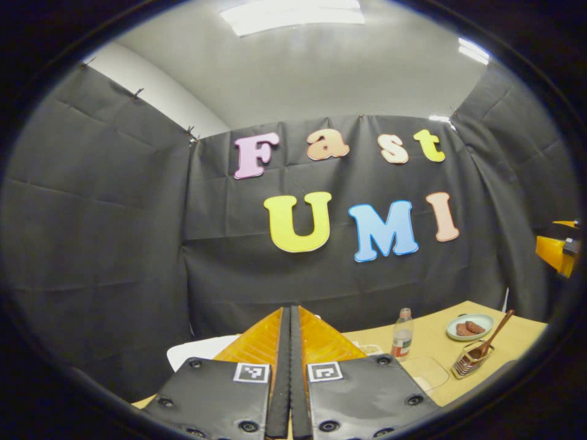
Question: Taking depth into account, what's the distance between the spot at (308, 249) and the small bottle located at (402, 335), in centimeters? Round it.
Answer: Roughly 63 centimeters in a straight line.

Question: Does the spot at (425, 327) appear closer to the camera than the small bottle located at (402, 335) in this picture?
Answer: no

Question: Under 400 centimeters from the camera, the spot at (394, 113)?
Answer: yes

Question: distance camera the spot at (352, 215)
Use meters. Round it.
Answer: Approximately 0.96 meters.

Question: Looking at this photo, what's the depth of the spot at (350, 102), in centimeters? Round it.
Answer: The spot at (350, 102) sits about 241 centimeters away.

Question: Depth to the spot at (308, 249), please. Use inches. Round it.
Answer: The camera is 38 inches from the spot at (308, 249).

